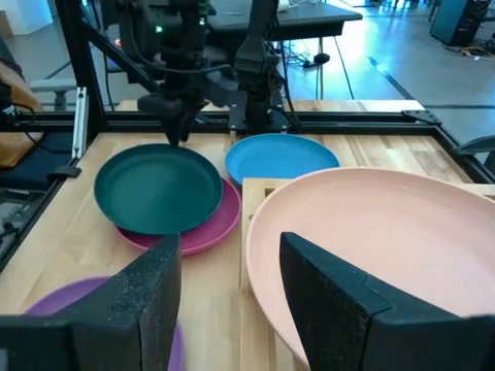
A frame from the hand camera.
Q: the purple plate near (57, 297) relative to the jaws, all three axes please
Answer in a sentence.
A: Along the gripper's own axes, the purple plate near (57, 297) is offset from the fingertips by 185 mm to the left, 210 mm down and 236 mm forward.
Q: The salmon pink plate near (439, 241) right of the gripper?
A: yes
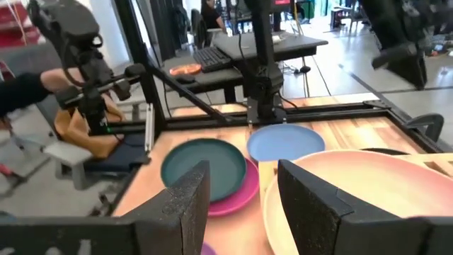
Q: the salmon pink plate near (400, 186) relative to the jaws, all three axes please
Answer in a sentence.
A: Along the gripper's own axes, the salmon pink plate near (400, 186) is offset from the fingertips by 180 mm to the right, 89 mm down and 114 mm forward.
